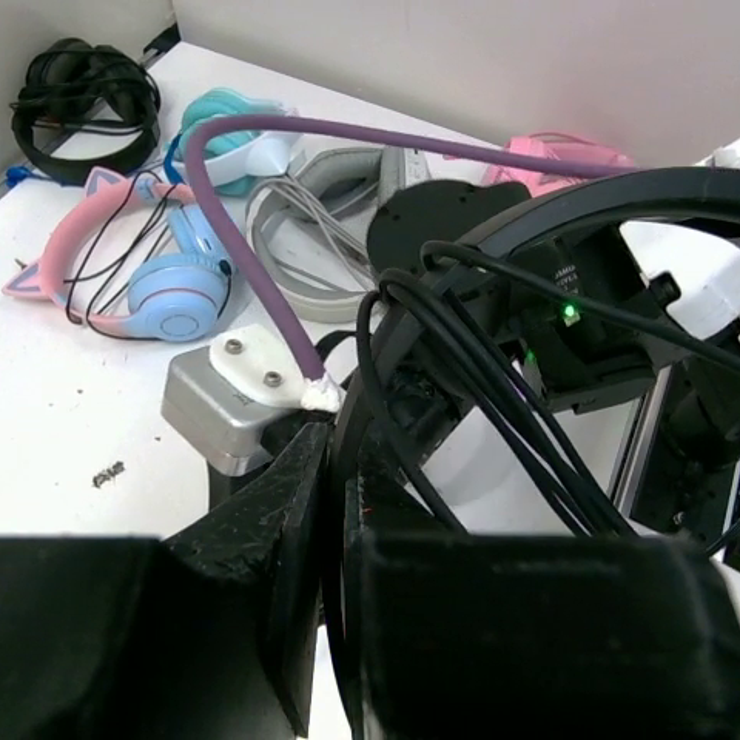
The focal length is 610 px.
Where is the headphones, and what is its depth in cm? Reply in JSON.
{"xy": [73, 76], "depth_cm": 68.6}
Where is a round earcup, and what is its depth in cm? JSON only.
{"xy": [179, 292], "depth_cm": 52.0}
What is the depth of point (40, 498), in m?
0.496
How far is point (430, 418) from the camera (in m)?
0.277
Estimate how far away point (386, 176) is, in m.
0.573
